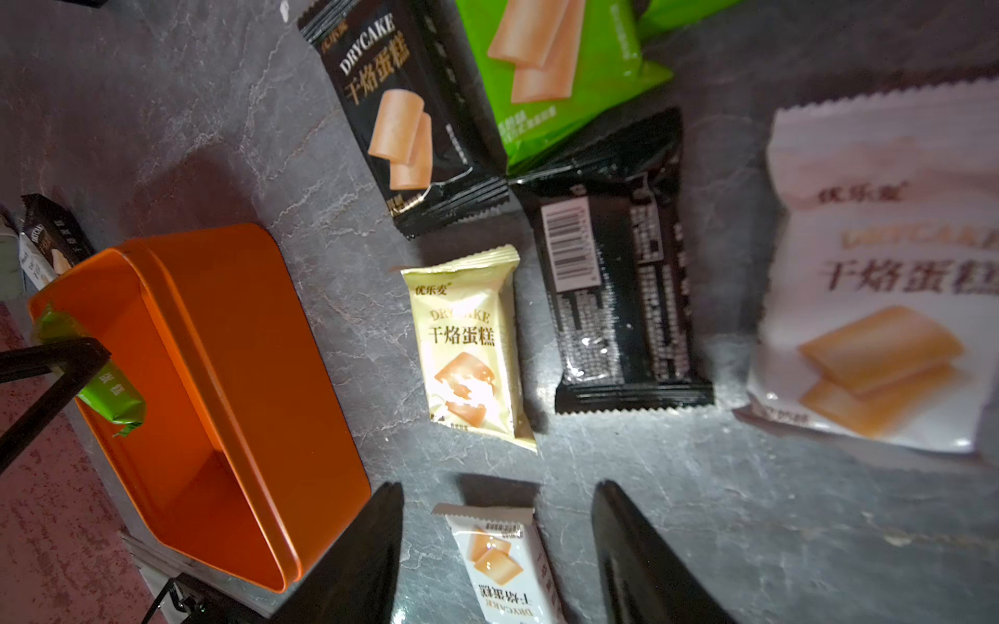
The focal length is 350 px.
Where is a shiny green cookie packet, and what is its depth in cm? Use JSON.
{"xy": [109, 395], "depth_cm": 20.9}
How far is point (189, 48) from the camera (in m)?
0.18
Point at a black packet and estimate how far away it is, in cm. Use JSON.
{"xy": [598, 200], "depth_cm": 10.7}
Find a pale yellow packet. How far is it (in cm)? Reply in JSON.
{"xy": [459, 291], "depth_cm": 13.6}
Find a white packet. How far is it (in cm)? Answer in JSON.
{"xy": [497, 538], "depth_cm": 17.0}
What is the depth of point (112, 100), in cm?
22.3
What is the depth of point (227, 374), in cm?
16.5
